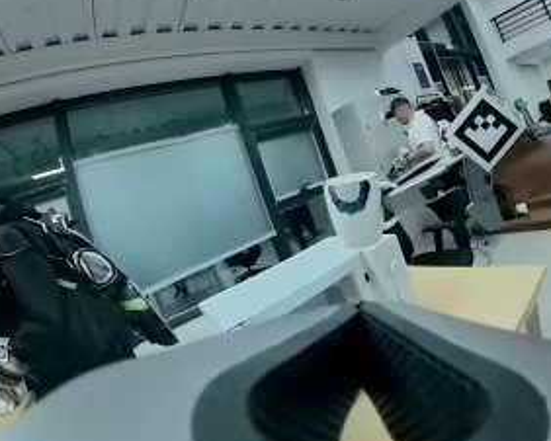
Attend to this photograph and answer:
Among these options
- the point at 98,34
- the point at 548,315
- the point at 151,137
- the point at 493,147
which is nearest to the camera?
the point at 493,147

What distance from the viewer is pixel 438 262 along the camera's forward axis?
174.9cm

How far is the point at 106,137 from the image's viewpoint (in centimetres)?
270.7

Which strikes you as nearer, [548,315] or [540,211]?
[548,315]

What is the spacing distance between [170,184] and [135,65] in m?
1.141

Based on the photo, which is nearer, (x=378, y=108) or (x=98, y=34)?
(x=98, y=34)

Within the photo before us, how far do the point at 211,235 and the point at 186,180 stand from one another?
1.940 feet

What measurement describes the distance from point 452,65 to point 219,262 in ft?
13.859

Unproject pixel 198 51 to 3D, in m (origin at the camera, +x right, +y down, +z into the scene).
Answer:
(-0.822, -1.575, 2.609)

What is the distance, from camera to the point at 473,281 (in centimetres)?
80.9

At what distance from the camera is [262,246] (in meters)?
3.324

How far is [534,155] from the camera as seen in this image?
0.221 metres

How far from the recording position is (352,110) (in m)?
2.941

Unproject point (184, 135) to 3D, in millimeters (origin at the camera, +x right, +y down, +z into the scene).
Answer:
(-959, -839, 3017)

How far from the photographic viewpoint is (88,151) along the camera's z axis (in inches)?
103.84

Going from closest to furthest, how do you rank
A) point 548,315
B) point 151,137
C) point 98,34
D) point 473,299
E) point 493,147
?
point 493,147 < point 473,299 < point 548,315 < point 98,34 < point 151,137

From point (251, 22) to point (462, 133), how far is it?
10.321ft

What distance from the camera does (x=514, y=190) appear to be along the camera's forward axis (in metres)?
0.249

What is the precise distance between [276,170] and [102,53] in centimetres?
208.8

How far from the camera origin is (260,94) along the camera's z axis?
3389 mm

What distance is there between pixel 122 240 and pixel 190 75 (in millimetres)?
1739

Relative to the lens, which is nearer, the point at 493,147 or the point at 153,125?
the point at 493,147

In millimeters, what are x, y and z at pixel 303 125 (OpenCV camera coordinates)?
(321, -1167, 3528)
